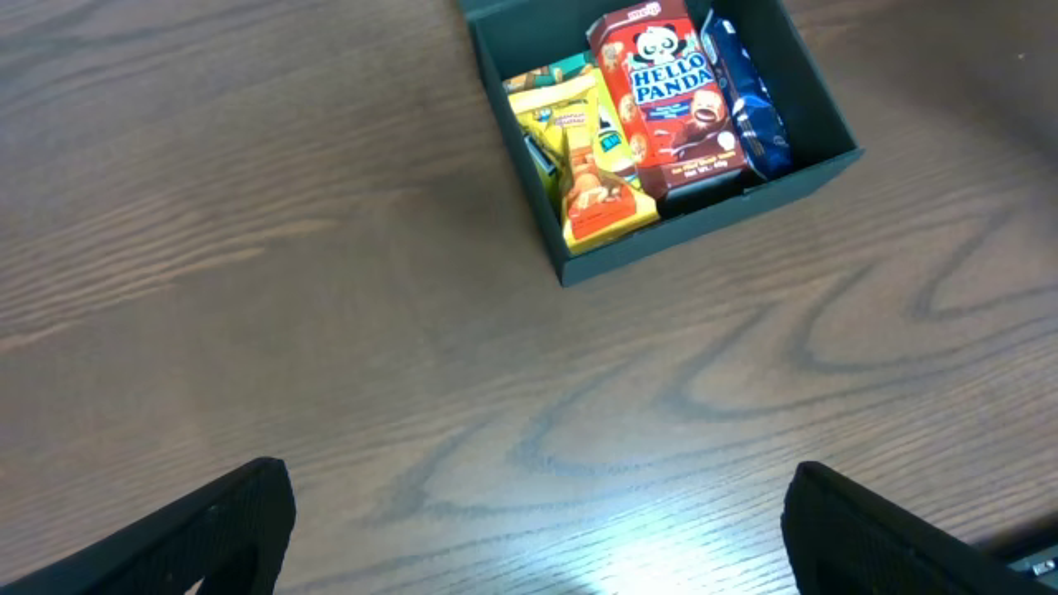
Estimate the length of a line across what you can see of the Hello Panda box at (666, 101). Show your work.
Actual span ≈ 7.0 cm
Opposite edges: (619, 119), (715, 83)
Span in the image = √((715 - 619)² + (119 - 83)²) = 103 px
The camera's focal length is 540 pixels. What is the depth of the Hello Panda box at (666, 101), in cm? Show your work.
Depth = focal length · actual span / span in the image = 540 · 7.0 / 103 = 36.7 cm
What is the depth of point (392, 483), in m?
0.385
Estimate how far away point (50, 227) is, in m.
0.432
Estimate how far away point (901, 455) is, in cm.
37.2
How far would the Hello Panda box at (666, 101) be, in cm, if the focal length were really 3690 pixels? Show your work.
Depth = focal length · actual span / span in the image = 3690 · 7.0 / 103 = 250.8 cm
